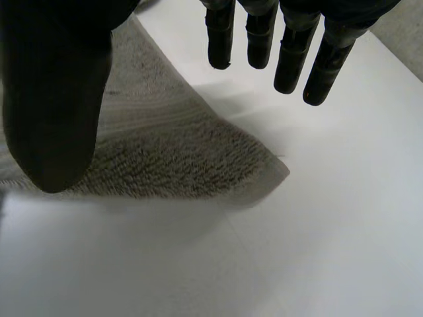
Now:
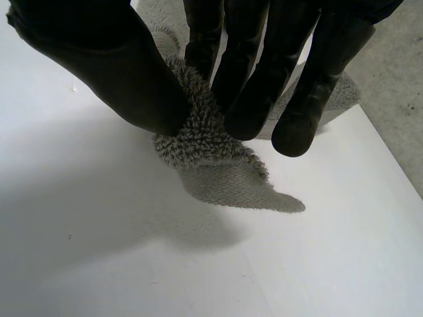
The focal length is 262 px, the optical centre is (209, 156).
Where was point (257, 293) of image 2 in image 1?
out of view
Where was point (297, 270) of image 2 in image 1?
[348, 304]
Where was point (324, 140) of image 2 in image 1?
[363, 122]
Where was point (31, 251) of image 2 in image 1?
out of view
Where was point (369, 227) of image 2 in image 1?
out of view
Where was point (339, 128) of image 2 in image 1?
[380, 101]
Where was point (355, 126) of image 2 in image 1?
[401, 93]
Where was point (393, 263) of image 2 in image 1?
out of view
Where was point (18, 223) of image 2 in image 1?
out of view
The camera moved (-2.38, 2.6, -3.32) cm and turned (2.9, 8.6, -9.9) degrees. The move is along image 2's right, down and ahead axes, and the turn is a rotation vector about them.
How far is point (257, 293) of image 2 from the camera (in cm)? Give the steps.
Match in image 1: out of view, so can't triangulate
Depth ≈ 17.0 cm
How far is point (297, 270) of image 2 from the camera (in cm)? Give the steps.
Match in image 1: (348, 304)
Lens distortion: small
Corrected for the turn = (348, 304) rotated by (-2.9, -8.6, 9.9) degrees = (278, 331)
Shift in y = 331 − 270 = 61 px
Pixels from centre = 331 − 156 = 175 px
Depth = (focal length × move down − pixels from centre × move ahead) / shift = (262 × 2.6 − 175 × (-3.32)) / 61 = (681.2 − (-581)) / 61 = 1262.2 / 61 = 20.7 cm
